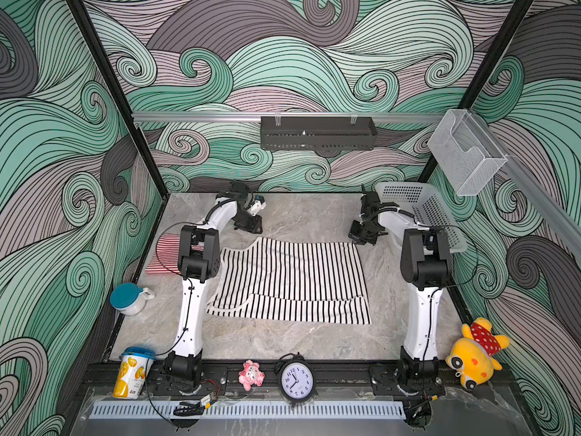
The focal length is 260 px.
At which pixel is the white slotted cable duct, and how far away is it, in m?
(391, 410), 0.709 m
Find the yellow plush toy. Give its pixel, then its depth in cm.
(471, 357), 72.0 cm
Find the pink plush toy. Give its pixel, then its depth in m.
(250, 375), 0.726 m
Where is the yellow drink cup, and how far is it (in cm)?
(135, 361), 71.8 cm
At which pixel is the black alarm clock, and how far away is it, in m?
(297, 379), 0.727 m
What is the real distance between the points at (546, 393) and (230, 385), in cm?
82.0
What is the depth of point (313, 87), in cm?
90.4
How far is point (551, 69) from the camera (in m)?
0.666
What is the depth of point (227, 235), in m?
1.081
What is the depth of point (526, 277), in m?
0.725
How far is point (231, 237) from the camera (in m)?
1.071
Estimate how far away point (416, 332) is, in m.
0.636
